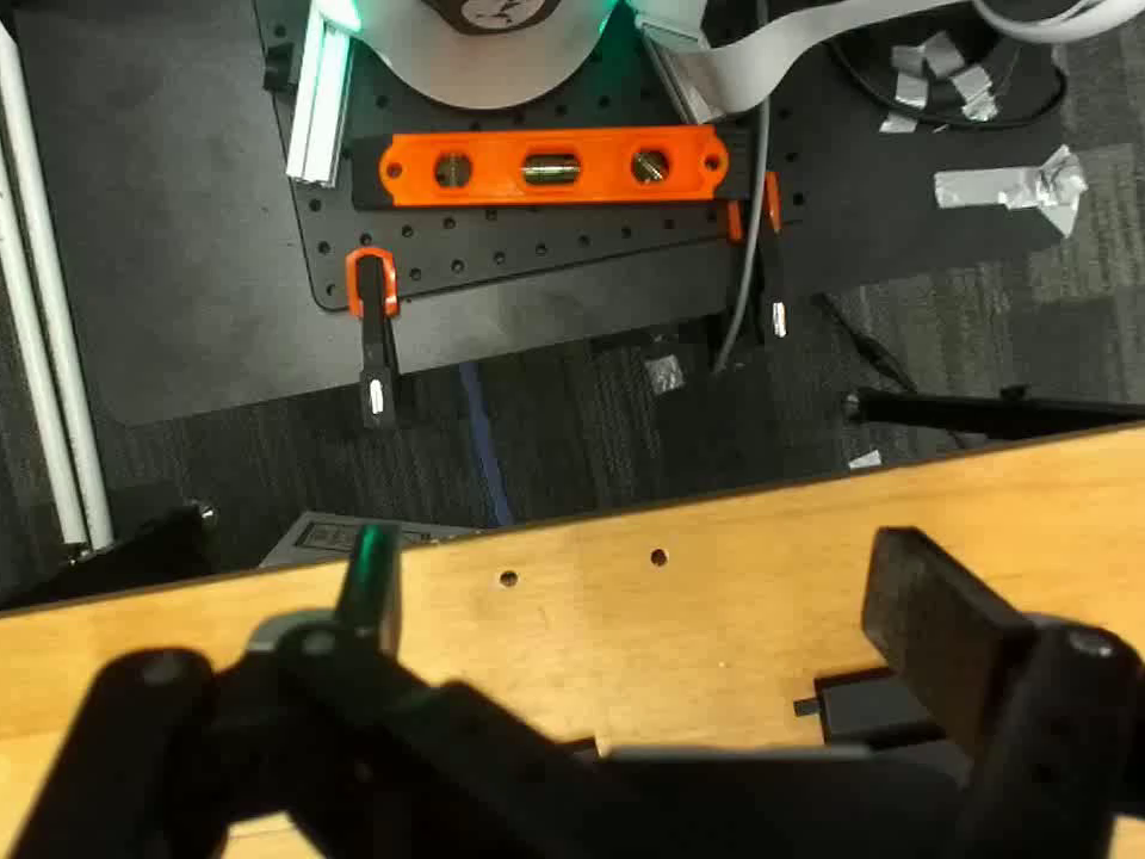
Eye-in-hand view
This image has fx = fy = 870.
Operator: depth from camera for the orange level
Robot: 50.8 cm
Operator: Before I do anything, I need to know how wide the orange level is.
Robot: 4.3 cm
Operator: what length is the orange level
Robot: 20.4 cm
